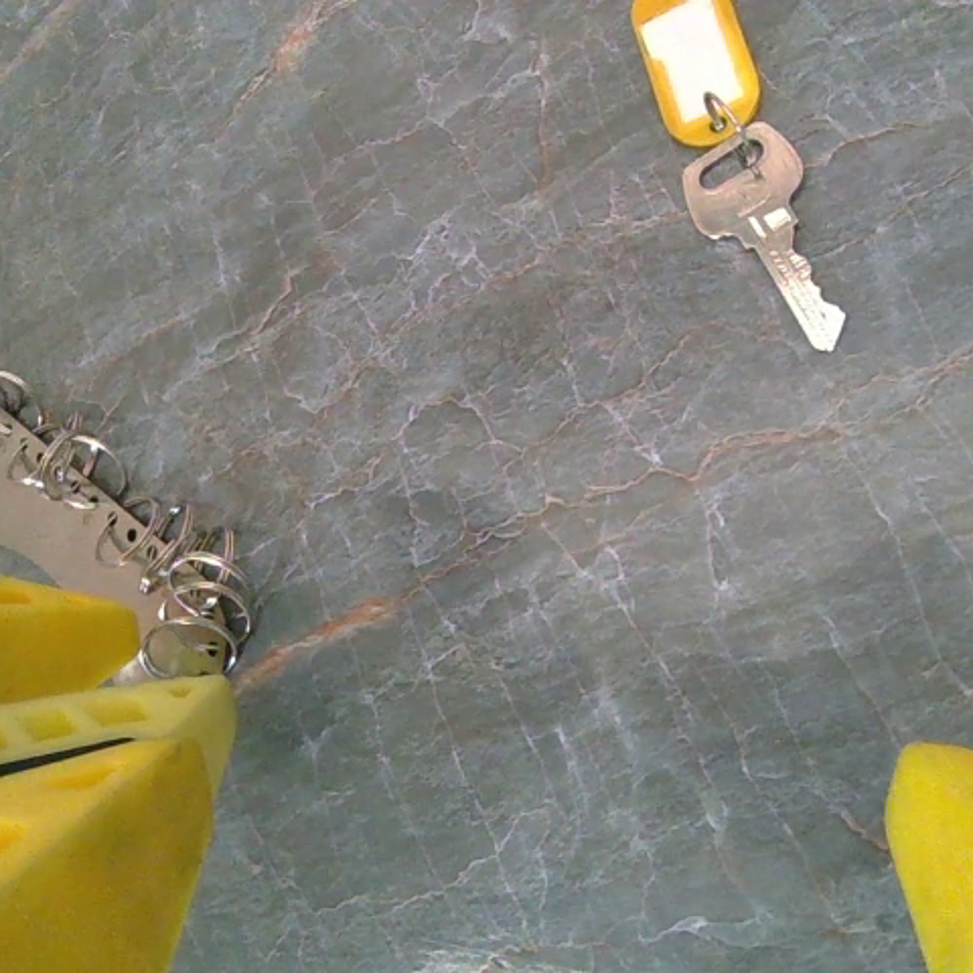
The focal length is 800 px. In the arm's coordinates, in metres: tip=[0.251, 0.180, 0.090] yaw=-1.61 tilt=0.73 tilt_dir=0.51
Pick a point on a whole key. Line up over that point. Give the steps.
Whole key: pixel (759, 213)
Going straight down, the gripper lands at: (707, 703)
Error right in the image ≈ 0.015 m
Error up in the image ≈ 0.103 m
Image right, in the arm's axes = (cos(yaw), sin(yaw)) = (cos(-1.61), sin(-1.61)) = (-0.039, -0.999)
Image up, in the arm's axes = (-sin(yaw), cos(yaw)) = (0.999, -0.039)
Move = error right · image right + error up · image up = 0.015 · (-0.039, -0.999) + 0.103 · (0.999, -0.039) = (0.102, -0.019) m
Goal = tip + move = (0.251, 0.180) + (0.102, -0.019) = (0.353, 0.161) m
Length of the move = √(0.102² + (-0.019)²) = 0.104 m
Lined up already (within 0.02 m)? 0.104 ≥ 0.02, so no
